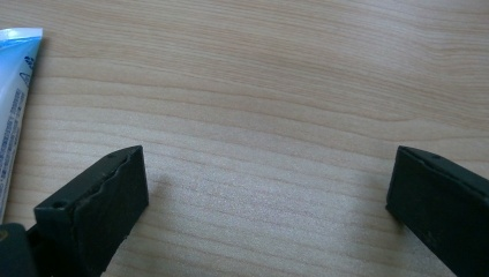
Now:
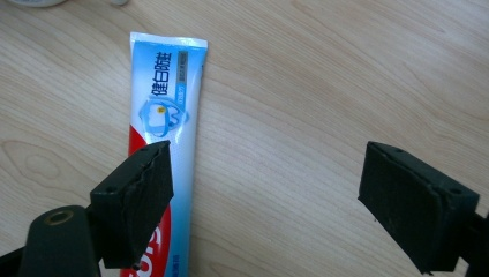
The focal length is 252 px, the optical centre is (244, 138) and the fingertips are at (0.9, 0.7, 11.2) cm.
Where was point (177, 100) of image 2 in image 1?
out of view
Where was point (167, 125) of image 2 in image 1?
out of view
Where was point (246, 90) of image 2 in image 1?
[111, 76]
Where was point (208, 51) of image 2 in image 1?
[45, 41]
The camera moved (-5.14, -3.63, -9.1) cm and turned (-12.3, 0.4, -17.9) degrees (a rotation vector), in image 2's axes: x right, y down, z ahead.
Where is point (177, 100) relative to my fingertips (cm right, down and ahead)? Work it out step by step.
Match in image 1: out of view, so can't triangulate
Depth by eye ≈ 17.2 cm
Right of the camera = (x - centre x) × depth / focal length = (177 - 244) × 17.2 / 252 = -4.6 cm
Down from the camera = (y - centre y) × depth / focal length = (100 - 138) × 17.2 / 252 = -2.6 cm
From the fingertips = (right, down, depth) - fingertips = (-4.6, -2.6, 17.2) - (0.9, 0.7, 11.2) = (-5.5, -3.3, 6.0) cm
Would closing now pinch that exact spot? no
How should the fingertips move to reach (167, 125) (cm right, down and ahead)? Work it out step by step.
Match in image 1: out of view, so can't triangulate
Depth by eye ≈ 16.3 cm
Right of the camera = (x - centre x) × depth / focal length = (167 - 244) × 16.3 / 252 = -5.0 cm
Down from the camera = (y - centre y) × depth / focal length = (125 - 138) × 16.3 / 252 = -0.8 cm
From the fingertips = (right, down, depth) - fingertips = (-5.0, -0.8, 16.3) - (0.9, 0.7, 11.2) = (-5.9, -1.5, 5.1) cm
Would closing now pinch that exact spot? no
